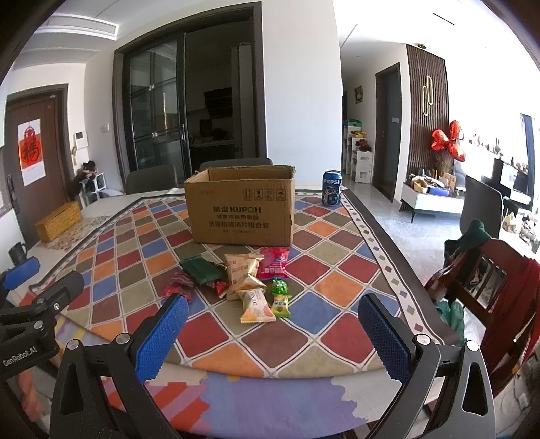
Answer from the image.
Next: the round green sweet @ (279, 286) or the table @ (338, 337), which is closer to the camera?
table

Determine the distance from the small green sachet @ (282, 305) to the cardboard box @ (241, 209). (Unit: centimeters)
21.2

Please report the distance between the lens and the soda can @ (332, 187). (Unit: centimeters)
61.9

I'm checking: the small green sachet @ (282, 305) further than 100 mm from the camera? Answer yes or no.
Yes.

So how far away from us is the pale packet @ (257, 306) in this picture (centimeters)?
28.0

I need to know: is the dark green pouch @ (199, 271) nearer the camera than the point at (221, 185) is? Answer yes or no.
Yes.

